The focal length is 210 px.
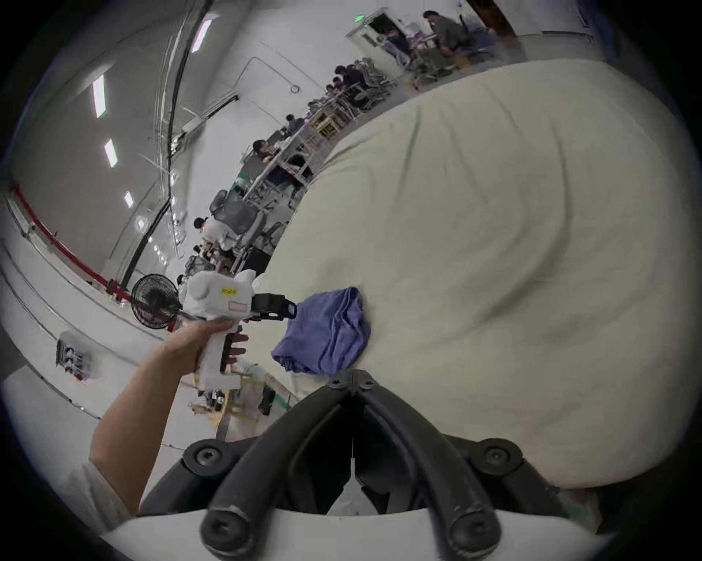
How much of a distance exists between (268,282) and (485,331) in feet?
2.76

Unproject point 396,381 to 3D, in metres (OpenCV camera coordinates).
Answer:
(0.073, 0.159, 0.301)

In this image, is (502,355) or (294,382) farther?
(294,382)

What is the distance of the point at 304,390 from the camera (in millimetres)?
419

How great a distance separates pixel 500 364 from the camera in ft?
0.69

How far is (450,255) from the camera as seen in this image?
335 mm

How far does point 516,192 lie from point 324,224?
613 millimetres

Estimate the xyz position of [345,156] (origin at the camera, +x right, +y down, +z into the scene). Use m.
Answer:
(-0.027, -0.657, 0.974)

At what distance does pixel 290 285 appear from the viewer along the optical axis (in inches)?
27.80

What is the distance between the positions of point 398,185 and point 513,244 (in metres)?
0.36

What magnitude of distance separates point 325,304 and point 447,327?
0.857ft

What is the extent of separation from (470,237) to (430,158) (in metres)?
0.32

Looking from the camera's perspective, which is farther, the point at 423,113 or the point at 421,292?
the point at 423,113

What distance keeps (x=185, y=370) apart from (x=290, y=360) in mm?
237

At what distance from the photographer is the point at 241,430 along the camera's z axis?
1.38 metres

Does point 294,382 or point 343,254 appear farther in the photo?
point 343,254

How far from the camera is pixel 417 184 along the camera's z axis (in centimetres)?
47.5

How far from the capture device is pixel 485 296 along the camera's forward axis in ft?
0.86

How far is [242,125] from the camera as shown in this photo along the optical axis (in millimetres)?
6711

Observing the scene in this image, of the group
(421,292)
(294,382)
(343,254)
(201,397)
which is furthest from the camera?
(201,397)

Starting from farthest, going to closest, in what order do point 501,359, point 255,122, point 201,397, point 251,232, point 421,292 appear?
1. point 255,122
2. point 251,232
3. point 201,397
4. point 421,292
5. point 501,359

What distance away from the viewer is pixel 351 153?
93.7 cm

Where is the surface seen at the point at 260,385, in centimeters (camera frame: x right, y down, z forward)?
(-70.5, 82.1, 139.4)
